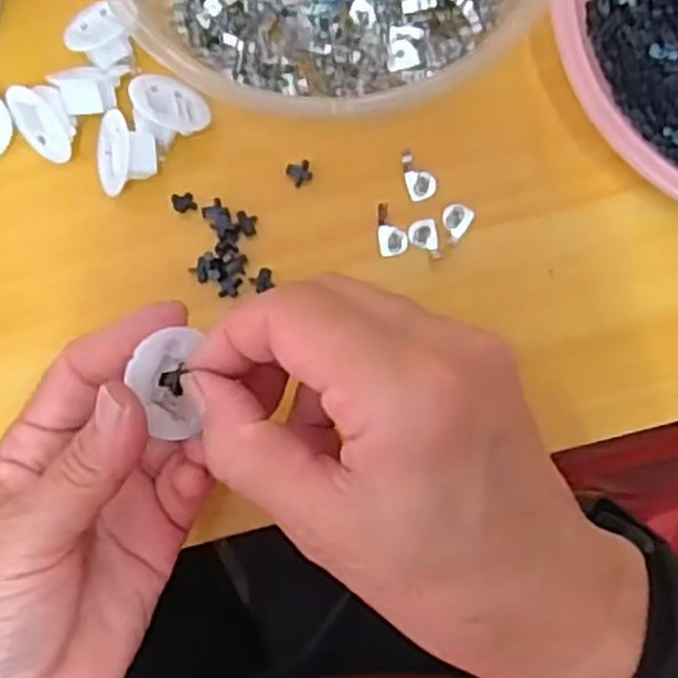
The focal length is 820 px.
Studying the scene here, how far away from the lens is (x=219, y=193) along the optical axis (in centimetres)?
33.5

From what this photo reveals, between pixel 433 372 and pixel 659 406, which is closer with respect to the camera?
pixel 433 372

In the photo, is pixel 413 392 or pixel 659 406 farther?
pixel 659 406

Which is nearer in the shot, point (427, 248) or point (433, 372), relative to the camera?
point (433, 372)

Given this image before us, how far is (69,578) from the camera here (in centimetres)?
23.3

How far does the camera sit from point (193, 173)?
33.5cm

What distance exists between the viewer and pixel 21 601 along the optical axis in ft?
0.734

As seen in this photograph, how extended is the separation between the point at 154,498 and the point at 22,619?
58 millimetres

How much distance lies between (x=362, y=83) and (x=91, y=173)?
11.7 cm

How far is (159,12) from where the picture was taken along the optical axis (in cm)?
34.1

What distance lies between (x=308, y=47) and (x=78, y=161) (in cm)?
10.5

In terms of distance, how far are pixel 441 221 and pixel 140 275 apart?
12.6cm

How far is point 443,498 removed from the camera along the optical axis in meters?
0.187

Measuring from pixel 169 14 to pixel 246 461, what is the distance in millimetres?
217

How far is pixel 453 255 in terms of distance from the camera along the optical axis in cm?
34.1

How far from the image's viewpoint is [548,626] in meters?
0.201

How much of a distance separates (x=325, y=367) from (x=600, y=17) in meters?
0.224

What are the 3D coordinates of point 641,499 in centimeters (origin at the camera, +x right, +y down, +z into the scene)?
(24.0, 13.0, 65.6)

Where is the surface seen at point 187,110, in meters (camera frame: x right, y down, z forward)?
(-0.062, -0.091, 0.331)

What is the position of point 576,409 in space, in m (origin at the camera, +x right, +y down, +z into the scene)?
(0.095, 0.030, 0.334)

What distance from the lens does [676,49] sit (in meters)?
0.338
